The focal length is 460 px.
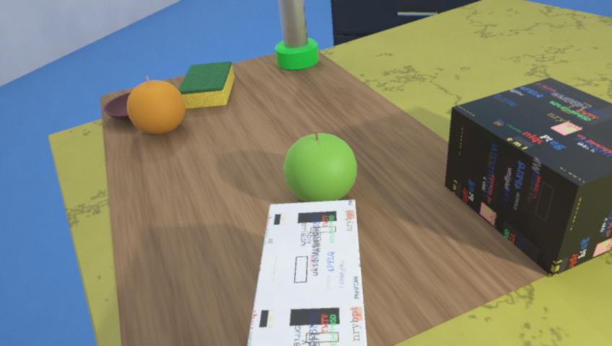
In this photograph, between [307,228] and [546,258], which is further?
[546,258]

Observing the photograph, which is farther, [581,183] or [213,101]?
[213,101]

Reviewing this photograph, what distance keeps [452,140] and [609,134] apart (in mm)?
126

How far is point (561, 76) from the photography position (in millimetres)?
656

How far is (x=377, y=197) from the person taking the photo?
46.9cm

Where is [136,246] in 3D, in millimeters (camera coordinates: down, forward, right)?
(72, 444, -165)

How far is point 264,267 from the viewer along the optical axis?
29.6cm

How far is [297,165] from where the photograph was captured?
433 mm

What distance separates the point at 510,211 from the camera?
1.267ft

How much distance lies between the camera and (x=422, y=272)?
1.251 feet

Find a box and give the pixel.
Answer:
(538, 169)

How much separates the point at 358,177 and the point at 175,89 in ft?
0.928

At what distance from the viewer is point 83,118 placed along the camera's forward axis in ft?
7.782

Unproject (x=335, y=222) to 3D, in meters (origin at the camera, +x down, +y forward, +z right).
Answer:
(0.035, 0.326, 0.021)

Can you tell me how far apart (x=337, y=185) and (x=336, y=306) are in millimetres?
181

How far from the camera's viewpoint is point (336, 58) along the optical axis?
2.621ft

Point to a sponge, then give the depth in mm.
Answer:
[207,85], 677 mm

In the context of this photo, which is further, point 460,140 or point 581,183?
point 460,140

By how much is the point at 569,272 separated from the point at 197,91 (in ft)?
1.705
